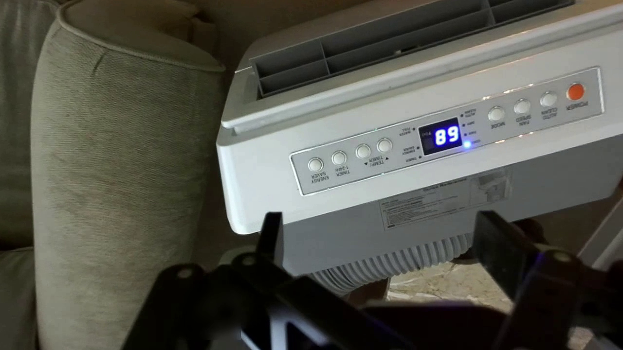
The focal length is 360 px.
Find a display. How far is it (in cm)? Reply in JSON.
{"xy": [440, 134], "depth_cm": 36.7}
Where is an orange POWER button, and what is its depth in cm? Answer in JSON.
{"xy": [576, 90], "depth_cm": 34.8}
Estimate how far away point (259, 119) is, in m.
0.380
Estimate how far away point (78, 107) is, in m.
0.472
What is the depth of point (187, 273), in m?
0.105
